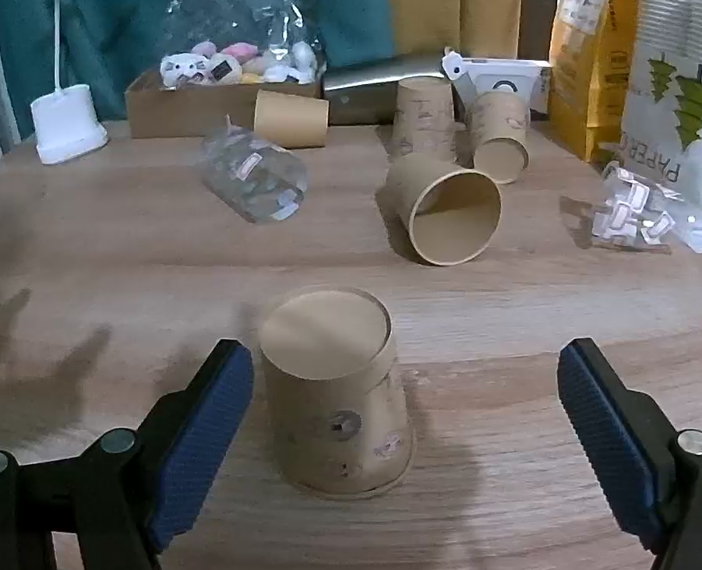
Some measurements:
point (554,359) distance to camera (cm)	27
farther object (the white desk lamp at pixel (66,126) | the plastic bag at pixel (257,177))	white desk lamp
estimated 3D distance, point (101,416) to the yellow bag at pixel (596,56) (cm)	52
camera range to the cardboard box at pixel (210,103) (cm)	54
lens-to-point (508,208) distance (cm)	40
